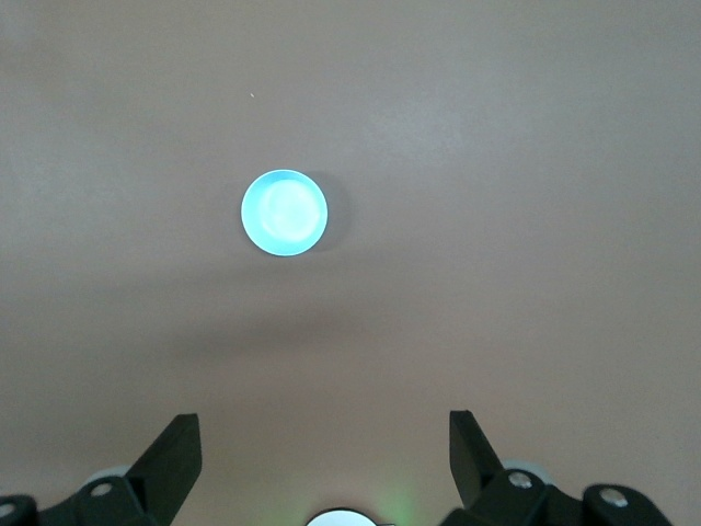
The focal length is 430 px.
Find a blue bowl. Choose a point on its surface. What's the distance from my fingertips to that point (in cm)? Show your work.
Where the fingertips would meet: at (325, 419), depth: about 16.4 cm
Blue bowl: at (283, 207), depth: about 62.9 cm
Ahead = object depth - fingertip depth = 62.9 - 16.4 = 46.5 cm
Right of the fingertips: about -9.3 cm
Down from the fingertips: about -14.4 cm
Distance = sqrt(ahead^2 + right^2 + down^2) = sqrt(46.5^2 + (-9.3)^2 + (-14.4)^2) = 49.6 cm
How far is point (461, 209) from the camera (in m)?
0.63
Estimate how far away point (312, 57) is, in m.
0.60
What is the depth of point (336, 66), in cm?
59.7
